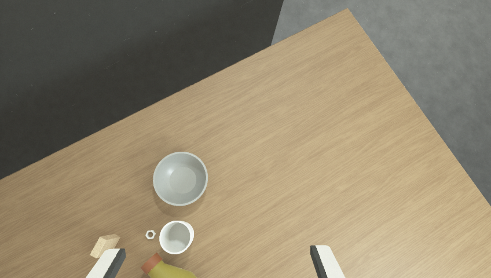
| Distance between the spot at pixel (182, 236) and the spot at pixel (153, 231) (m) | 0.046 |
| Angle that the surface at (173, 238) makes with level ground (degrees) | 0 |
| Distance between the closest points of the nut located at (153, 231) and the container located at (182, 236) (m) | 0.019 |
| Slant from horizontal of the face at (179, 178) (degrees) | 0 |
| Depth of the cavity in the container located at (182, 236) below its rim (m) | 0.051 |
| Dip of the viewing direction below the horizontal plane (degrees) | 76 |
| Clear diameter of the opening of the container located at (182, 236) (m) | 0.041 |
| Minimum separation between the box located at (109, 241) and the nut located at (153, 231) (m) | 0.040 |
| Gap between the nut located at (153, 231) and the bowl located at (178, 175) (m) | 0.052 |
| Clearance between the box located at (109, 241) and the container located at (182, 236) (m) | 0.072 |
